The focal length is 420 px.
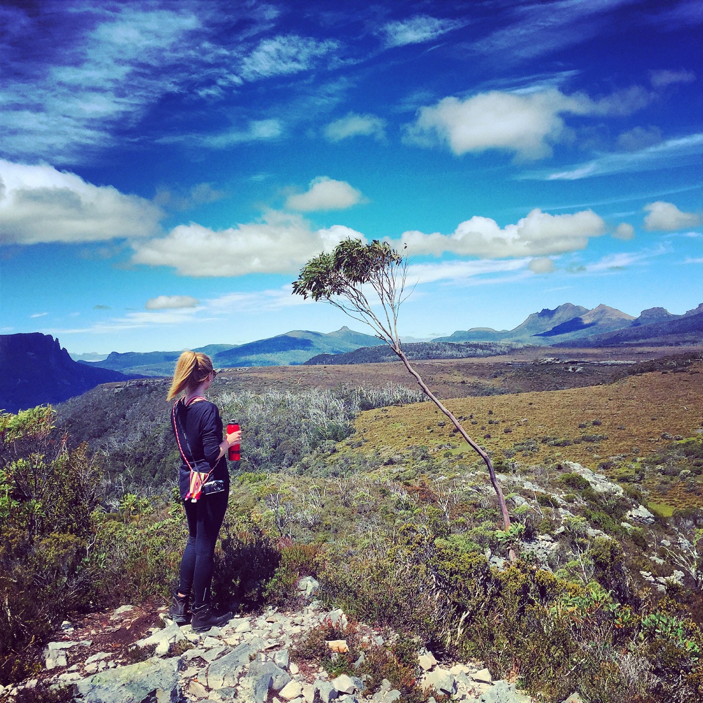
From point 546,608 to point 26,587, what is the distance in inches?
185

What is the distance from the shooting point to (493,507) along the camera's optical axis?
11.1m

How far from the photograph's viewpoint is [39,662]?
301 cm

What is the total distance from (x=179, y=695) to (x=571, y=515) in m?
11.0

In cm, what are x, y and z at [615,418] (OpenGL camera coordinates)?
(1677, -423, -2669)

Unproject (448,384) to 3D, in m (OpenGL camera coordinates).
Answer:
(15.69, -5.26, -67.75)

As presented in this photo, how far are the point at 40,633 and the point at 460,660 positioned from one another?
11.0 ft

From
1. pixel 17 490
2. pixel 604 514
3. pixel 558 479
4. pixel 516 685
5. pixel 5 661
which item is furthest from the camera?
pixel 558 479

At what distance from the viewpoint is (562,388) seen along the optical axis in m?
58.6

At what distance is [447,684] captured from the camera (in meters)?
3.15

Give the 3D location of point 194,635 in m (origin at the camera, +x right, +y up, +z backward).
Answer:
(-1.32, -2.39, -3.54)

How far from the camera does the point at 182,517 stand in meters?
5.71

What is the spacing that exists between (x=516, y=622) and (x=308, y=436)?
27.6 metres

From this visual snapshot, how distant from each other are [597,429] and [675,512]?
478 inches

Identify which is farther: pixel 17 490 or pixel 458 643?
pixel 17 490

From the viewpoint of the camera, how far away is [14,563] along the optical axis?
12.3ft

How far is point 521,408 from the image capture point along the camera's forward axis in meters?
34.6

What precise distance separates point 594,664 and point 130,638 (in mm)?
3791

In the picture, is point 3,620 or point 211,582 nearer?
point 3,620

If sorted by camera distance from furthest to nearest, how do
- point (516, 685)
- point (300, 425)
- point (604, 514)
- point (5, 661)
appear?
point (300, 425)
point (604, 514)
point (516, 685)
point (5, 661)

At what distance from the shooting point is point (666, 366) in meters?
47.3

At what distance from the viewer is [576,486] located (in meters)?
14.5

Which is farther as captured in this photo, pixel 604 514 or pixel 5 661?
pixel 604 514
